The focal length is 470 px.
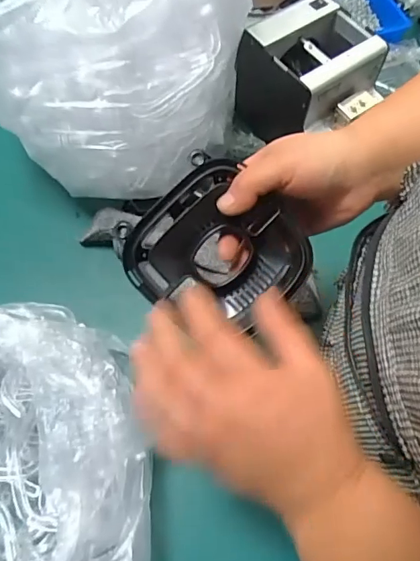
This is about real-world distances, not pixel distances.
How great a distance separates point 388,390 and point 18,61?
16.34 inches

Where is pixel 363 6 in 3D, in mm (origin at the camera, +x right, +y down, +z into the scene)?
(250, -447, 726)

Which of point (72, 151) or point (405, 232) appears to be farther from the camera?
point (72, 151)

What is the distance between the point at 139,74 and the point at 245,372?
312 mm

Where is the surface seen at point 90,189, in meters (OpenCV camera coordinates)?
(-0.134, -0.104, 0.531)

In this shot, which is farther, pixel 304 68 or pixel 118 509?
pixel 304 68

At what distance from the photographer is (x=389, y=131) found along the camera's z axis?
0.327 metres

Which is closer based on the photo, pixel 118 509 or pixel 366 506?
pixel 366 506

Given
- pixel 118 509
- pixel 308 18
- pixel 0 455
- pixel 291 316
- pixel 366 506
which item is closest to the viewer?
pixel 366 506

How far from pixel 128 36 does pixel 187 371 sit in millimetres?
292

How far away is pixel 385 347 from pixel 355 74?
37.1 cm

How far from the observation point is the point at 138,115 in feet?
1.510

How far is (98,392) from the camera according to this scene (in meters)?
0.448

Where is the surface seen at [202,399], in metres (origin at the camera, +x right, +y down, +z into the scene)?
(-0.004, 0.066, 0.272)

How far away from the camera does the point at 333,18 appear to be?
0.545 m

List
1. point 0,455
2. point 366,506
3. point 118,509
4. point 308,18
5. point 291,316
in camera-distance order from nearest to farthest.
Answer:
point 366,506 → point 291,316 → point 118,509 → point 0,455 → point 308,18

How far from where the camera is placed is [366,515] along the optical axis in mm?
265

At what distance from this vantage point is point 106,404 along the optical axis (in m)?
0.438

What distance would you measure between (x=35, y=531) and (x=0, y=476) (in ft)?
0.192

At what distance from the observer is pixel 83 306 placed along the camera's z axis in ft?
1.857

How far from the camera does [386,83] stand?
0.686 m

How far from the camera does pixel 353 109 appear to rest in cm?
53.5

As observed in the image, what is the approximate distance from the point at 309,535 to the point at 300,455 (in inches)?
1.70
